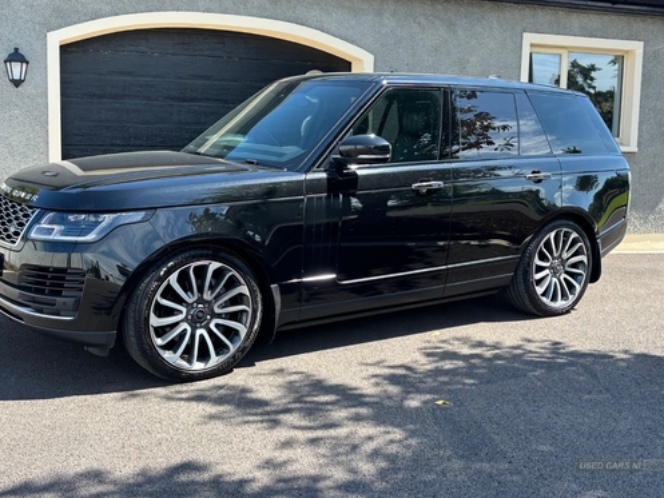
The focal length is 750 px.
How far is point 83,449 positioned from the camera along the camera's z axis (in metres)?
3.68

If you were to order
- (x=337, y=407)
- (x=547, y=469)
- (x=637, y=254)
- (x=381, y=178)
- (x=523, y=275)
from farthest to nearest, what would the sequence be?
(x=637, y=254) > (x=523, y=275) > (x=381, y=178) > (x=337, y=407) > (x=547, y=469)

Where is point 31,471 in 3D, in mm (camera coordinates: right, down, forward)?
(-1361, 1010, 3437)

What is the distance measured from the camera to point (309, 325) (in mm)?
5045

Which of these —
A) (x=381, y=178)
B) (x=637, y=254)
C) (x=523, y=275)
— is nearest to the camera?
(x=381, y=178)

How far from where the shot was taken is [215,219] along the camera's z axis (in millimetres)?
4456

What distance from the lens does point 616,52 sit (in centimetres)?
1059

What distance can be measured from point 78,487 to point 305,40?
6725mm

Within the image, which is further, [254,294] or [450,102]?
[450,102]

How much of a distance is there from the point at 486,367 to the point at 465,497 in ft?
5.83

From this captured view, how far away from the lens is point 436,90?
5533 mm

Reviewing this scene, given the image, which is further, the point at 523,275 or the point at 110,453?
the point at 523,275

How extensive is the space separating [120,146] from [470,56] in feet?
15.0

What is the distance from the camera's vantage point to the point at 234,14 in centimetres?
854

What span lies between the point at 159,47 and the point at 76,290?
16.4ft

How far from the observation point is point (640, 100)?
10.5 m

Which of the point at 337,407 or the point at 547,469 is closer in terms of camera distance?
the point at 547,469

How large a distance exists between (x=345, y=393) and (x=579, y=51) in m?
7.80

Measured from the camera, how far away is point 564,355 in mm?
5241

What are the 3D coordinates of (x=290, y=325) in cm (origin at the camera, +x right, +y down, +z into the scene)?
(-27, 50, 494)

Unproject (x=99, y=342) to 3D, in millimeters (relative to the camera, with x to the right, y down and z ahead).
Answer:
(-1320, 530, 4288)

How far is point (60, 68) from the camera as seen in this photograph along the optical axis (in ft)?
26.6

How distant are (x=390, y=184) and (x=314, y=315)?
3.38 feet
